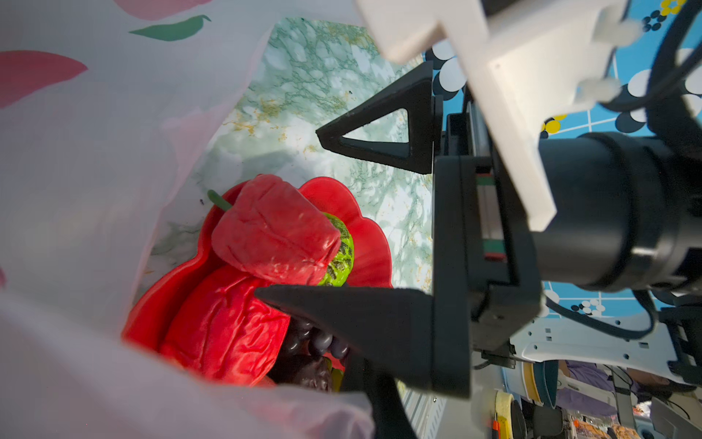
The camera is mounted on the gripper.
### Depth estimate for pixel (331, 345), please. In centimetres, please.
22.8

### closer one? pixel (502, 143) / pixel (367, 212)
pixel (502, 143)

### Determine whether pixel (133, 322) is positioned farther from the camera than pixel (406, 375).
yes

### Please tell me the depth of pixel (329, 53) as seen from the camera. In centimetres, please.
34.4

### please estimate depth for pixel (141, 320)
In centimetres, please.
12.6

